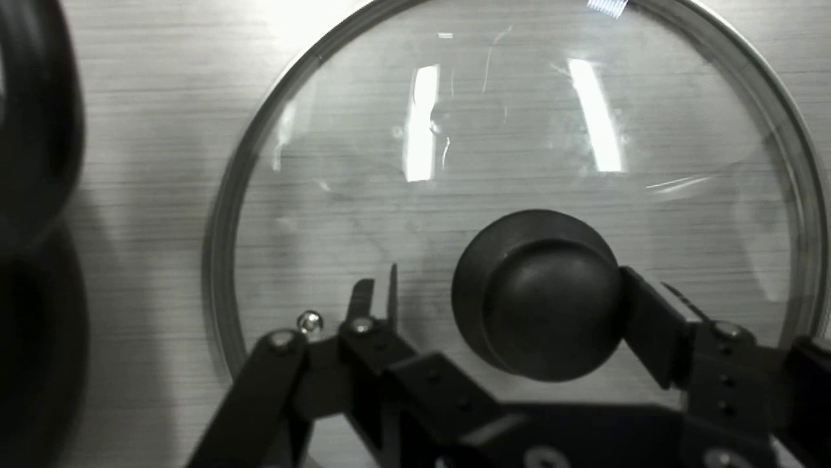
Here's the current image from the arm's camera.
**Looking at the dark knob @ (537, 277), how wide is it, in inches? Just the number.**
2.2

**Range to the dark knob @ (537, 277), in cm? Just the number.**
14.8

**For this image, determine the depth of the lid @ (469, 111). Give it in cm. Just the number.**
19.8

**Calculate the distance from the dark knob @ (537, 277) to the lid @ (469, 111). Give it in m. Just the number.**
0.084

